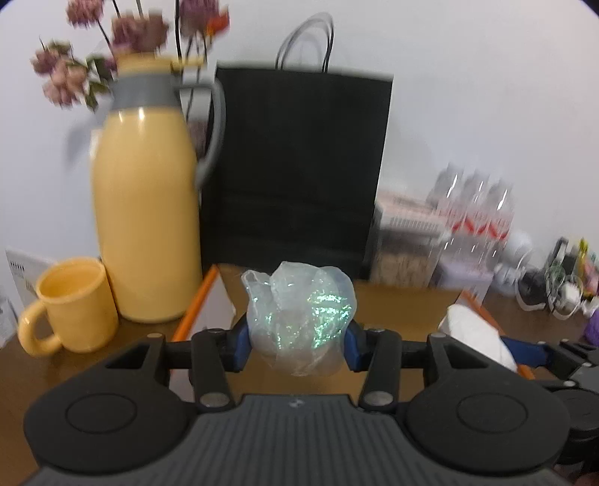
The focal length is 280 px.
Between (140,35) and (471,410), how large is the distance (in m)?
0.415

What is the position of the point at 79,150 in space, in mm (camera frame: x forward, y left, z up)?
(483, 517, 236)

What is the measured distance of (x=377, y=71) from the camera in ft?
1.314

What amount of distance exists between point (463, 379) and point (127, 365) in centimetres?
10.5

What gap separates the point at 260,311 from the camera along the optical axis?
0.123 metres

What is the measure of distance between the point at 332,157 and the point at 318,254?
14.5cm

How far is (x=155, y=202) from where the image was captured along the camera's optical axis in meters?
0.264

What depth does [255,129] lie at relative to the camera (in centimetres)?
36.3

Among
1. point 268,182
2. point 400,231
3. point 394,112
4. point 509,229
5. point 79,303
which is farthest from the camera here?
point 509,229

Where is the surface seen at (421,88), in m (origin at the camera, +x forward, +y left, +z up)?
(0.404, -0.221, 0.291)

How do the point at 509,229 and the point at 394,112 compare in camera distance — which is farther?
the point at 509,229

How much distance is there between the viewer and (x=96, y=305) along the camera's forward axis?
24.4 centimetres

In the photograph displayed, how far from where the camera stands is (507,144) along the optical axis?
0.422 meters

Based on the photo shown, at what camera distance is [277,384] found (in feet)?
0.857

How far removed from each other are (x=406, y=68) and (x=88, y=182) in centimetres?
71.7

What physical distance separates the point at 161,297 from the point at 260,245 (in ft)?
0.568

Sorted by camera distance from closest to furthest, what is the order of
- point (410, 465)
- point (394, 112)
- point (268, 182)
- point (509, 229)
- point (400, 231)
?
1. point (410, 465)
2. point (400, 231)
3. point (268, 182)
4. point (394, 112)
5. point (509, 229)

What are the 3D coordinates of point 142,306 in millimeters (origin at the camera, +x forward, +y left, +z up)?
(296, 187, -68)

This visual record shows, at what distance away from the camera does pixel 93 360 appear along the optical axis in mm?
234

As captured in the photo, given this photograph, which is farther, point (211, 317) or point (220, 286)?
point (220, 286)

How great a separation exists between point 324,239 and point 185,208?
205 mm

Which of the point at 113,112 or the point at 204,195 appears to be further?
the point at 204,195

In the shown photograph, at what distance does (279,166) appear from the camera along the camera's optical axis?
1.247 feet
